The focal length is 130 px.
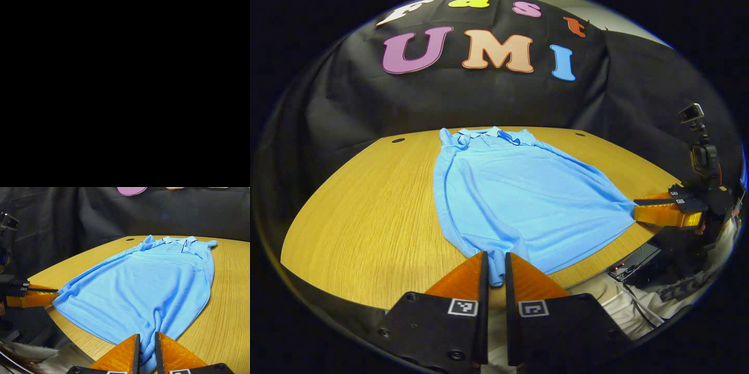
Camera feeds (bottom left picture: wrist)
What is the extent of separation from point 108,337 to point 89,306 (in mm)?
81

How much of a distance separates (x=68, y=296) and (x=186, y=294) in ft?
0.802

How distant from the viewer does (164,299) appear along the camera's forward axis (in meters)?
0.209

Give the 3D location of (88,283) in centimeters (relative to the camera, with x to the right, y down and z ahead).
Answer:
(-9.0, 1.0, 31.3)

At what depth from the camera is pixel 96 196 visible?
798mm

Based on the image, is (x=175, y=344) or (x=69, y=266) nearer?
(x=175, y=344)

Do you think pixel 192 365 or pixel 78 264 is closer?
pixel 192 365

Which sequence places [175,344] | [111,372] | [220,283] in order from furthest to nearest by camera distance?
[220,283]
[175,344]
[111,372]

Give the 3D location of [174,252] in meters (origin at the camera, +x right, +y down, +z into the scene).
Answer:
(0.164, -0.110, 0.407)

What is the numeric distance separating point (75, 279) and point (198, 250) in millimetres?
390

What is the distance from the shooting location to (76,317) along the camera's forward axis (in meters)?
0.218

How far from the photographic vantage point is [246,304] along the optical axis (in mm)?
145

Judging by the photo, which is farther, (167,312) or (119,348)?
(167,312)

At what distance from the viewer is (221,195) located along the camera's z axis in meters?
0.390

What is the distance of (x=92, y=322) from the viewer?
202 mm

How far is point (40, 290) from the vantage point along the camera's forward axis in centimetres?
24.4

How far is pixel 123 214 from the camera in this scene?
31.55 inches

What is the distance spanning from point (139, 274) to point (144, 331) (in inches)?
7.10

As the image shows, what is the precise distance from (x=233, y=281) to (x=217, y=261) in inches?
4.60

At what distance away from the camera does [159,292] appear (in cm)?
23.3

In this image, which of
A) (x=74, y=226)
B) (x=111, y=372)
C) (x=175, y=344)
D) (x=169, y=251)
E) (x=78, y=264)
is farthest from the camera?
(x=74, y=226)

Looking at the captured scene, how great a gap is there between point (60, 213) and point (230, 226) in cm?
108.2

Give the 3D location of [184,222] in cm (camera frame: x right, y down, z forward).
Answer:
(32.6, -38.5, 61.7)
